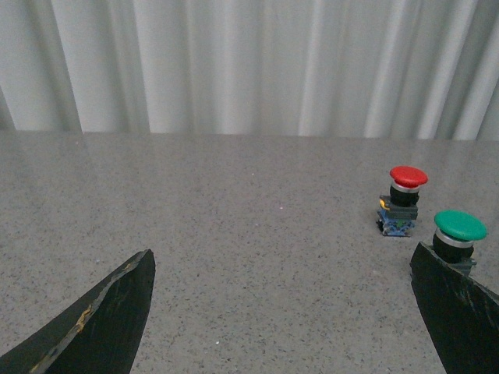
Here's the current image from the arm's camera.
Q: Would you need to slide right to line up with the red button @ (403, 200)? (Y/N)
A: Y
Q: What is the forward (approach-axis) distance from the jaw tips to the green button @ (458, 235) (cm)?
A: roughly 12.1 centimetres
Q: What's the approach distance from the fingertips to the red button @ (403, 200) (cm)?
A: roughly 21.3 centimetres
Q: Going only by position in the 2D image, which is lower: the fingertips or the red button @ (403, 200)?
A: the fingertips
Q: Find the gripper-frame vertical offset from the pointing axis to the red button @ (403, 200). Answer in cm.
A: 11.0 centimetres down
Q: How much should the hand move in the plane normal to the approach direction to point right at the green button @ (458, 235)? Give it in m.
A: 0.162 metres to the right, 0.087 metres down
